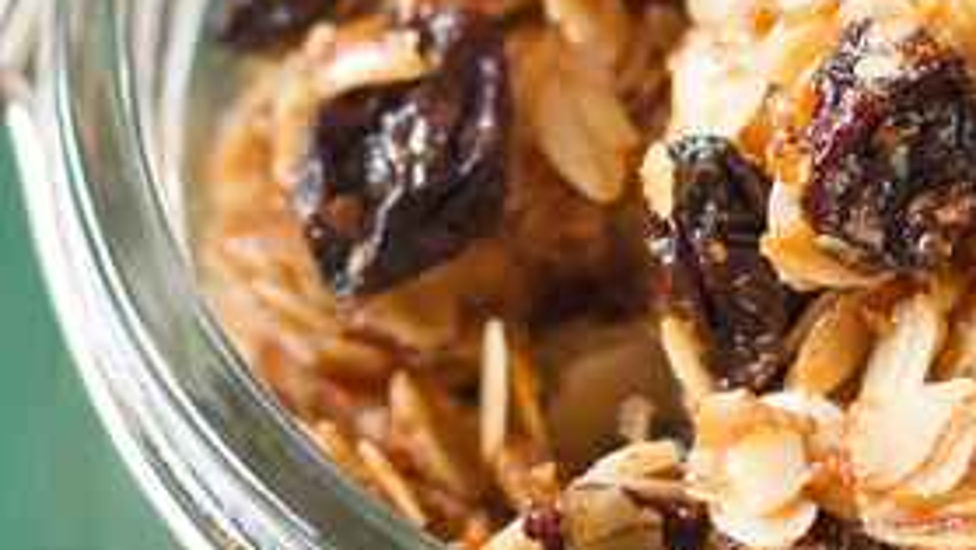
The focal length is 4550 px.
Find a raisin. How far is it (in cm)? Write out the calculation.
Location: (407, 159)
Edges: (327, 289), (491, 22)
Size in the image = sqrt((491 - 327)^2 + (289 - 22)^2) = 313 px
True size: about 1.6 cm
Distance = focal length * true size / size in the image = 4550 * 1.6 / 313 = 23.3 cm
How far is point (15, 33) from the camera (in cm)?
24.6
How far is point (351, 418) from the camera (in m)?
0.232
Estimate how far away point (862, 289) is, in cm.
21.8
